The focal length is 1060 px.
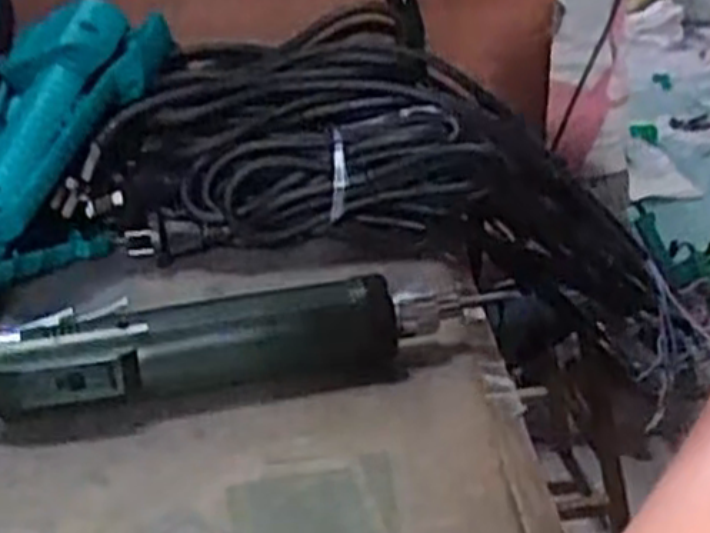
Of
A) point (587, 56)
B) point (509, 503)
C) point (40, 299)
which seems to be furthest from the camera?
point (587, 56)

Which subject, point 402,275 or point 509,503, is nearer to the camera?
point 509,503

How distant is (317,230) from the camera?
0.630 meters

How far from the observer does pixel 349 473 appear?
42.5cm

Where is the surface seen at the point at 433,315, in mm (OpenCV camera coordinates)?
(37, 23, 501)

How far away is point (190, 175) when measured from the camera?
0.623m

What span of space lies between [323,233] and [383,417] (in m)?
0.194

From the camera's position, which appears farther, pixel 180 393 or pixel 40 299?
pixel 40 299

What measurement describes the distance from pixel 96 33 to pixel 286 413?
0.293m

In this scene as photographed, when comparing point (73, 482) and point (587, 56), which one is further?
point (587, 56)

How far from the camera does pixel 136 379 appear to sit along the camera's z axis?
47.6cm

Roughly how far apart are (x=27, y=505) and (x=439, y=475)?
0.162 m

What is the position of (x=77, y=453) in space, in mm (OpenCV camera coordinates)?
(-117, 80, 451)

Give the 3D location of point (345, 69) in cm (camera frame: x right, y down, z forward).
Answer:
(-0.5, -11.5, 63.7)

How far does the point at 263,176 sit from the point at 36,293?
0.143m

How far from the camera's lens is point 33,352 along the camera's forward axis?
472mm

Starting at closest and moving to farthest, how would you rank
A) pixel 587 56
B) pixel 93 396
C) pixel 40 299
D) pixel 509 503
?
pixel 509 503, pixel 93 396, pixel 40 299, pixel 587 56

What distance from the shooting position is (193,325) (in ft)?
1.576

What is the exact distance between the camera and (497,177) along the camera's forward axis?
61.4cm

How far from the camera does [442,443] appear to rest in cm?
44.1

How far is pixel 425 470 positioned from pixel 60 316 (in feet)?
0.795

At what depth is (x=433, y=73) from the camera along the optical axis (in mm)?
657

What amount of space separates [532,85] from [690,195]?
2.225 meters
